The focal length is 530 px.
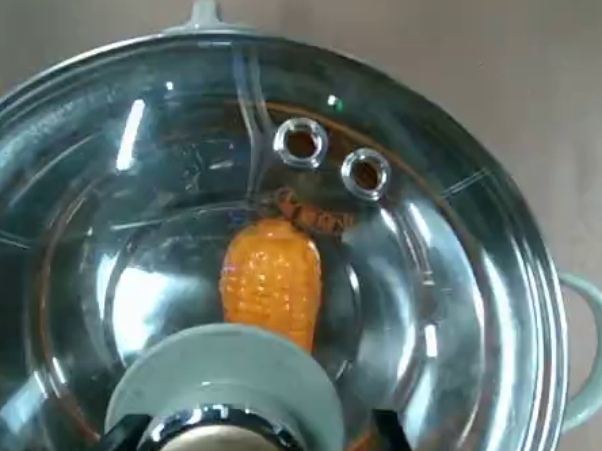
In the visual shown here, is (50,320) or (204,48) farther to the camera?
(50,320)

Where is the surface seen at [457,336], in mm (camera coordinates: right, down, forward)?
(66, 47, 220)

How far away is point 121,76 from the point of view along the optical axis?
18.6 cm

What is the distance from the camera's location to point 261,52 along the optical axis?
7.67 inches

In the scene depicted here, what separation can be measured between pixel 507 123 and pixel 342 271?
0.468 feet

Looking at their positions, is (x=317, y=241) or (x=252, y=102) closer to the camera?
(x=252, y=102)

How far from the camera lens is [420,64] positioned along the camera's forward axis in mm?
307

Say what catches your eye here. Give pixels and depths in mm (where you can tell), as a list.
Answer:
- orange corn cob [271, 282]: 234 mm
- round steel pot [533, 320]: 202 mm
- clear glass lid [101, 239]

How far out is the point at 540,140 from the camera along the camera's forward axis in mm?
318

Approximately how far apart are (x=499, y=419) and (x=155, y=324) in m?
0.168

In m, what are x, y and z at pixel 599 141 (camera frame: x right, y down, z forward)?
(0.180, -0.050, 0.322)

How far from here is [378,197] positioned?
8.91 inches

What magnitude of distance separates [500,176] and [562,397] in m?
0.086

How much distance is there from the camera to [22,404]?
8.29 inches

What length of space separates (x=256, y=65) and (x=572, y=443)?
1.054ft

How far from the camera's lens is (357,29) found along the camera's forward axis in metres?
0.301

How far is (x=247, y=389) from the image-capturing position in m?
0.135

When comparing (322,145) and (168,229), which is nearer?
(322,145)
